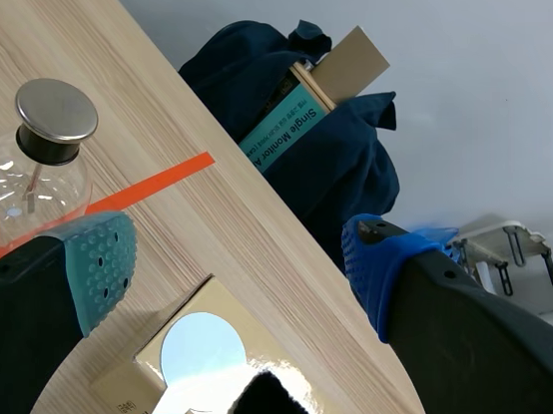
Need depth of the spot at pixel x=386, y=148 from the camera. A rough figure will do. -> 140 centimeters
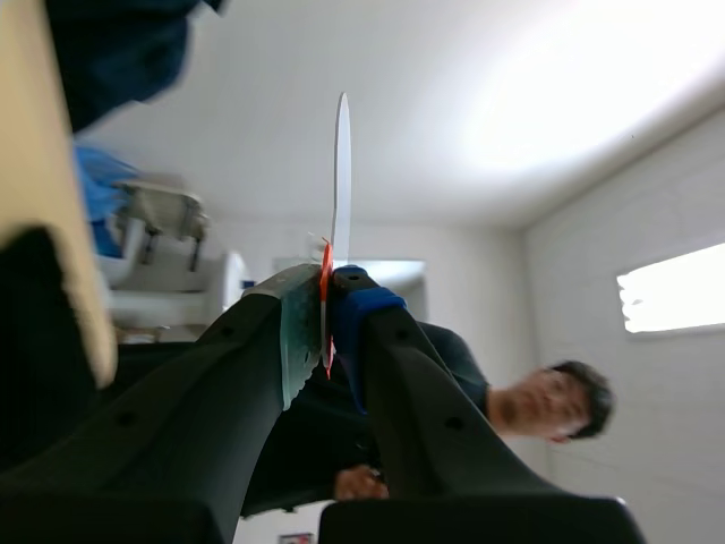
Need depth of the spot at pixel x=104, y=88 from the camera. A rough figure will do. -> 50 centimeters
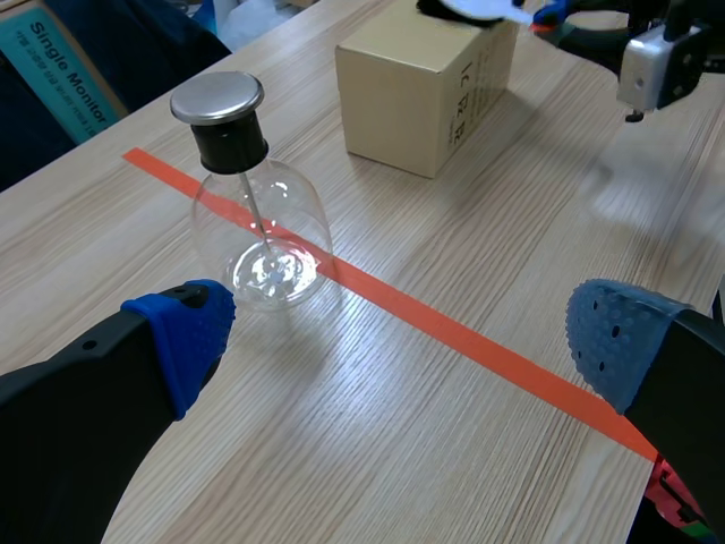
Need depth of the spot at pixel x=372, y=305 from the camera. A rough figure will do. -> 33 centimeters
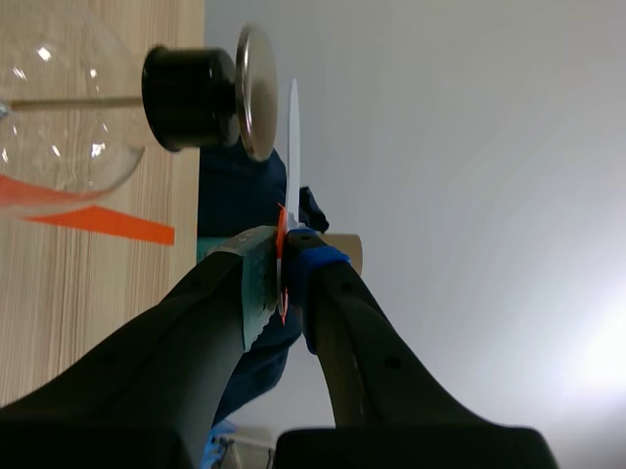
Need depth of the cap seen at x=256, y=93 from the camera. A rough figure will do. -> 13 centimeters
